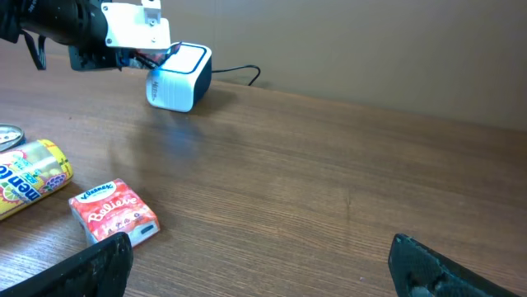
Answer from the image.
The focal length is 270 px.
range to the pale yellow container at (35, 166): 10.5 inches.
lateral gap from the fingertips to the pale yellow container: Left by 9.0 inches.
